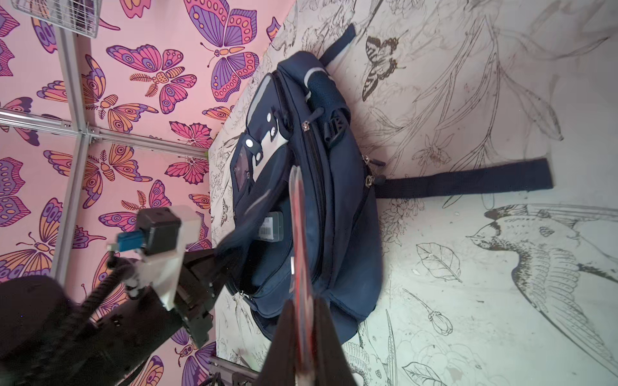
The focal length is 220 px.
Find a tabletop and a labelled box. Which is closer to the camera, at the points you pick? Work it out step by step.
Tabletop: pixel (435, 84), depth ~ 24.9 cm
Labelled box: pixel (271, 227), depth ~ 30.2 cm
Comparison: 24.9 < 30.2
Closer to the camera: tabletop
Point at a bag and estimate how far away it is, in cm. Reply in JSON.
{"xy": [341, 217], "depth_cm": 25.1}
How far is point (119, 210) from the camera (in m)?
0.723
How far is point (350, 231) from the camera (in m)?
0.256
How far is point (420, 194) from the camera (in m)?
0.252
